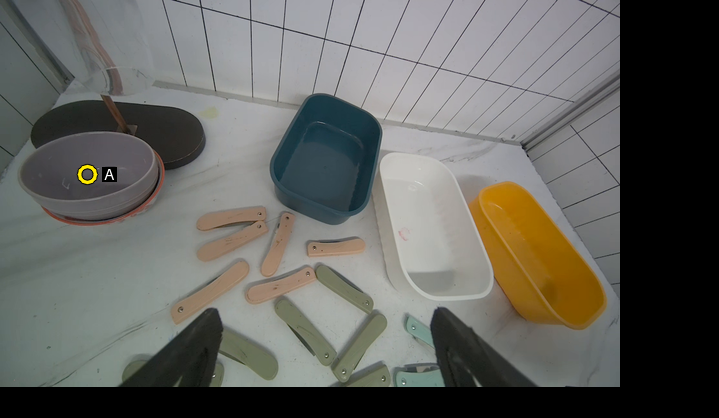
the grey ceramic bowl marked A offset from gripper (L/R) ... Left: 29.6 cm.
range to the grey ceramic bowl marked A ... 27.5 cm.
